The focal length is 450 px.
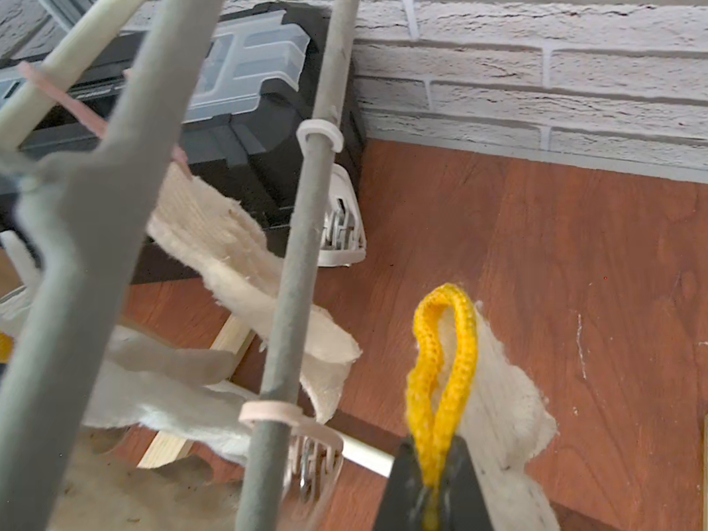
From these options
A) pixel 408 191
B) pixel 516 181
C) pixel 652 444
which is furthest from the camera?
pixel 408 191

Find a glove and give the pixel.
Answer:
(503, 414)

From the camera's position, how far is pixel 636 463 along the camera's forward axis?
12.07 inches

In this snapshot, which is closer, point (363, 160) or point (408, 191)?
point (408, 191)

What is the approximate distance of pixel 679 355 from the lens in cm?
32.3

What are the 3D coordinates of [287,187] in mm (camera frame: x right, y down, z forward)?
(-52, -63, 387)

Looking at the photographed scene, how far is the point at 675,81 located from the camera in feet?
1.087

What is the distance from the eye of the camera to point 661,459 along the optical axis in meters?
0.302

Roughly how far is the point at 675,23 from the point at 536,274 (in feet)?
0.743

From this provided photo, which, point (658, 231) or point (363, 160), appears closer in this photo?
point (658, 231)

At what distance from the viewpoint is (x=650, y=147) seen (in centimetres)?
39.4

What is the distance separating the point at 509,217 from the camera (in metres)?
0.430

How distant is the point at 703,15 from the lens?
0.924ft

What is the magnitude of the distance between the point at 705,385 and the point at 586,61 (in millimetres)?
271

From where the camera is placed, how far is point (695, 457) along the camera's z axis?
0.294 m

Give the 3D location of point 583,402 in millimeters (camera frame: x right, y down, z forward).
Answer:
(182, 101, 336)

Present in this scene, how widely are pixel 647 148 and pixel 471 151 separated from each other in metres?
0.187

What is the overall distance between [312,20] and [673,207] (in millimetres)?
384
